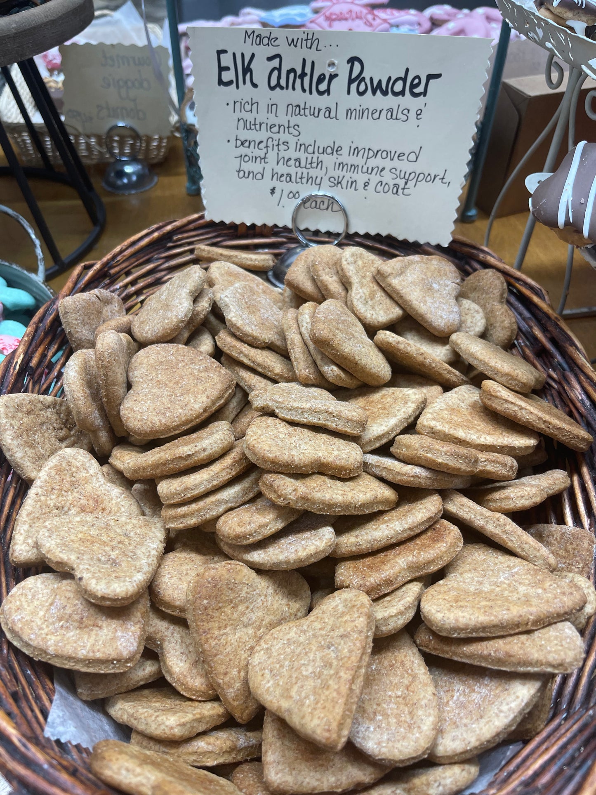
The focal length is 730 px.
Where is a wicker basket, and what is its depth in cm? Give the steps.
Pixel: (85, 147)
Endpoints: (12, 142), (166, 150)
Size in the image = √((166 - 12)² + (150 - 142)²) = 154 px
Real size ≈ 12.9 cm
Distance from the camera = focal length · real size / size in the image = 730 · 12.9 / 154 = 61.1 cm
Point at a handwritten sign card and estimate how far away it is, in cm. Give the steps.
Pixel: (337, 126)
Endpoints: (196, 114), (473, 133)
Size in the image = √((473 - 196)² + (133 - 114)²) = 278 px
Real size ≈ 15.1 cm
Distance from the camera = focal length · real size / size in the image = 730 · 15.1 / 278 = 39.7 cm
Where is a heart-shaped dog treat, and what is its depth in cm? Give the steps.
Pixel: (512, 649)
Endpoints: (417, 645), (584, 653)
Size in the image = √((584 - 417)² + (653 - 645)²) = 167 px
Real size ≈ 6.5 cm
Distance from the camera = focal length · real size / size in the image = 730 · 6.5 / 167 = 28.4 cm
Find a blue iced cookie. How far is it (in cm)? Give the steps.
Pixel: (288, 16)
Endpoints: (260, 19), (313, 13)
Size in the image = √((313 - 260)² + (19 - 13)²) = 53 px
Real size ≈ 4.2 cm
Distance from the camera = focal length · real size / size in the image = 730 · 4.2 / 53 = 57.8 cm
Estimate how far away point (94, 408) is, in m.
0.338
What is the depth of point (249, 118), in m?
0.404
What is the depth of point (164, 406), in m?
0.333
